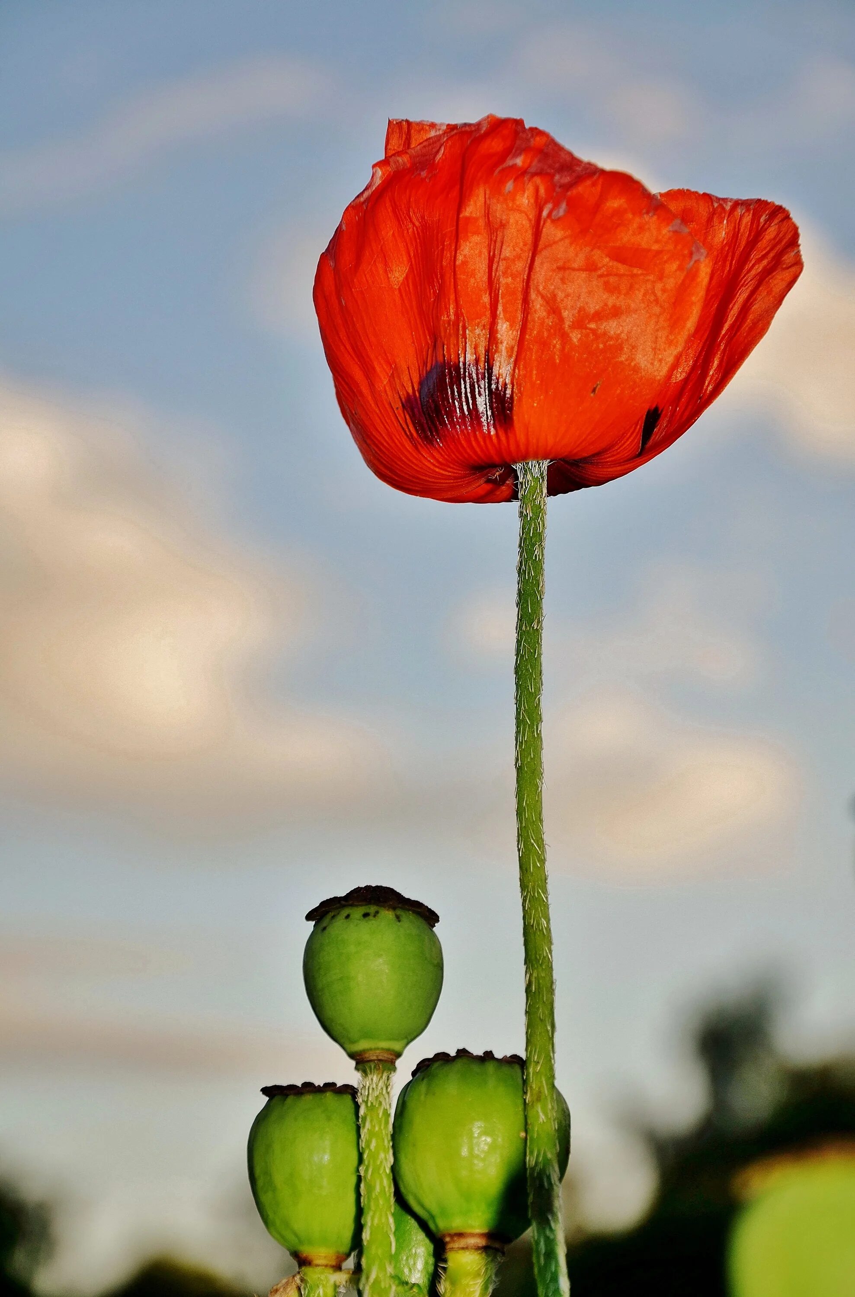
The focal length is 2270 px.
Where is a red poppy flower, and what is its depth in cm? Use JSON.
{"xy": [536, 308], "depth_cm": 43.3}
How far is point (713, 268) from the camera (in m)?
0.45
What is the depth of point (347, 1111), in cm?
47.8
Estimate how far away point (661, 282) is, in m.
0.44
